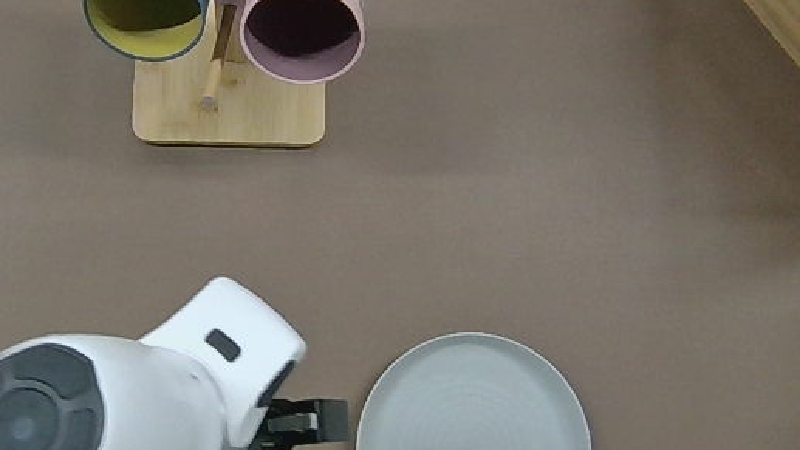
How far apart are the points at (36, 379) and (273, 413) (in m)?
0.248
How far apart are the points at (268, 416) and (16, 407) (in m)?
0.244
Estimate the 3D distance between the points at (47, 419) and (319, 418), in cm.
25.4
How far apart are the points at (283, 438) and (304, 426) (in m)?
0.042
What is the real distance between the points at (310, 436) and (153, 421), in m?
0.199
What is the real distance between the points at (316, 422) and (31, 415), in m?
0.252
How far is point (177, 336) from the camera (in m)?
0.569
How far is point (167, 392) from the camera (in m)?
0.483
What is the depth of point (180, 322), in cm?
57.3
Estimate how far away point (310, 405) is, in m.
0.646
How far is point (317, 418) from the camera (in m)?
0.647
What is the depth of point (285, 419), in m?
0.652
